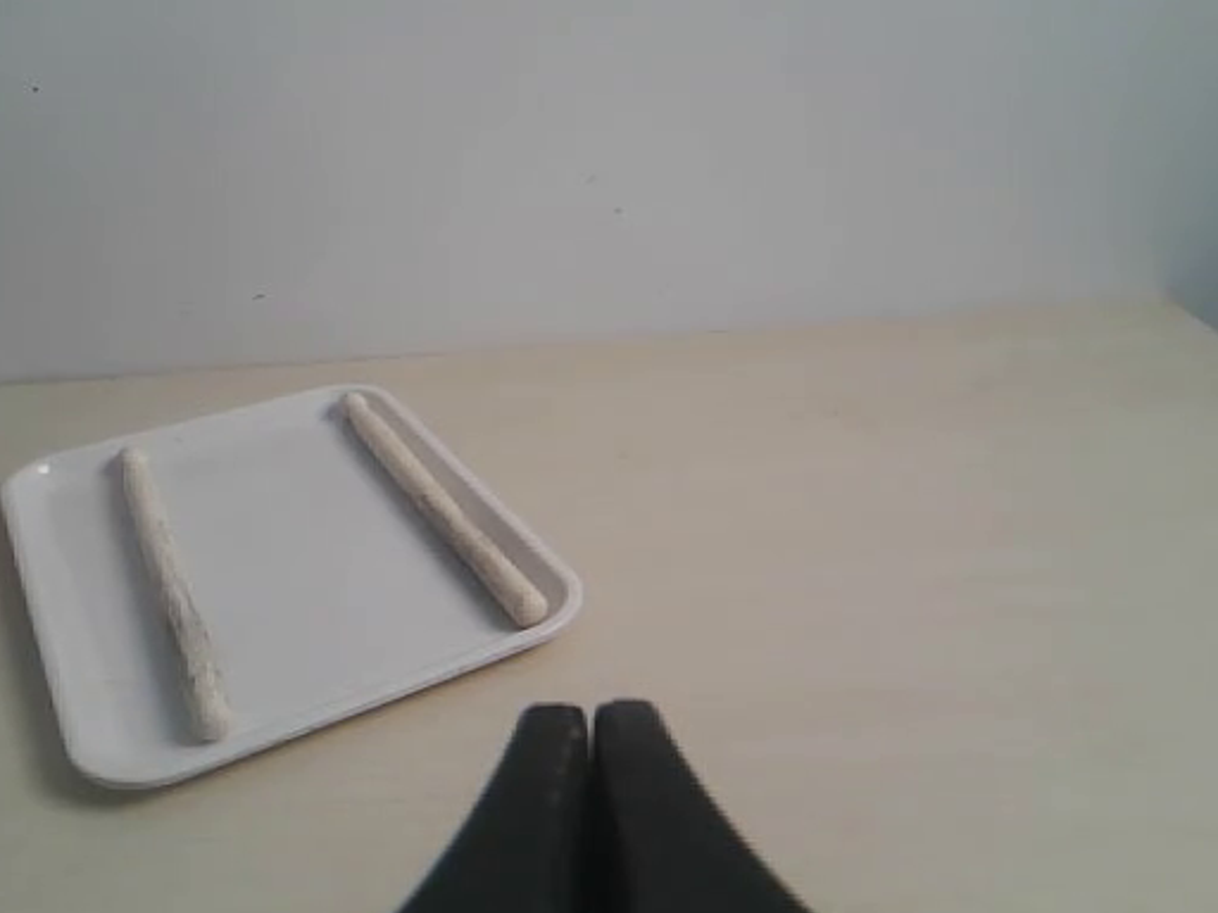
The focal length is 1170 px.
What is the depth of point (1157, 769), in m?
0.40
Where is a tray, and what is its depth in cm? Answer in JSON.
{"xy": [291, 562], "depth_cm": 51.5}
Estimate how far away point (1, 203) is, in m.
0.64
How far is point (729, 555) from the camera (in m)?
0.51
